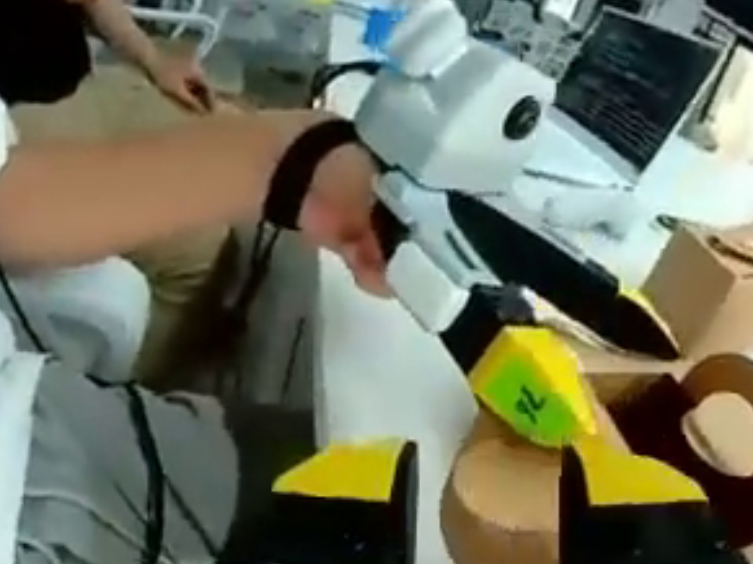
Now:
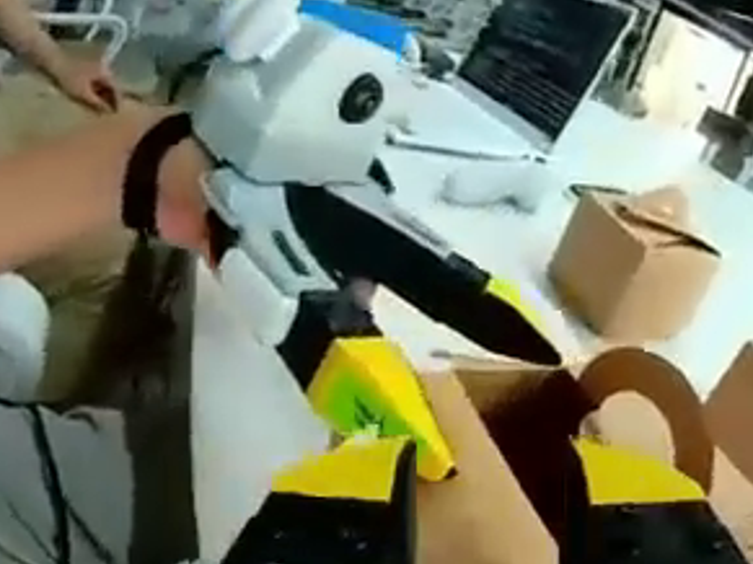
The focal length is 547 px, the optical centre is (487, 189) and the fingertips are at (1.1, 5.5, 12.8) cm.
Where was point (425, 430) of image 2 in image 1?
[581, 413]
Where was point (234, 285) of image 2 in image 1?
[405, 275]
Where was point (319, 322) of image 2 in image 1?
[488, 312]
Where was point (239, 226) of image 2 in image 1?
[412, 223]
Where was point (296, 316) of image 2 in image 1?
[465, 306]
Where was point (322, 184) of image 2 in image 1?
[477, 194]
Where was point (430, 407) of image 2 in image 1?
[576, 398]
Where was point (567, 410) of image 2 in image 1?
[671, 407]
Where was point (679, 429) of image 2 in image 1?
out of view
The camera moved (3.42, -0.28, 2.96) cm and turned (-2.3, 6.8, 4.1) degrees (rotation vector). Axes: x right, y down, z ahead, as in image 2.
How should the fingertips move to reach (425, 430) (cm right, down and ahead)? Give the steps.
Same point in image 1: (581, 413)
Lens distortion: too large to triangulate
Depth ≈ 14.9 cm
Right of the camera ≈ -1.8 cm
Down from the camera ≈ 7.1 cm
From the fingertips = (right, down, depth) - fingertips = (-1.8, 7.1, 14.9) - (1.1, 5.5, 12.8) = (-2.9, 1.6, 2.1) cm
Between the fingers? no
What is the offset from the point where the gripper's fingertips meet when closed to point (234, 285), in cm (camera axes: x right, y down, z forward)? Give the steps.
Same point in image 1: (405, 275)
Lens distortion: too large to triangulate
Depth ≈ 16.9 cm
Right of the camera ≈ -8.6 cm
Down from the camera ≈ 3.3 cm
From the fingertips = (right, down, depth) - fingertips = (-8.6, 3.3, 16.9) - (1.1, 5.5, 12.8) = (-9.7, -2.2, 4.1) cm
Between the fingers? no
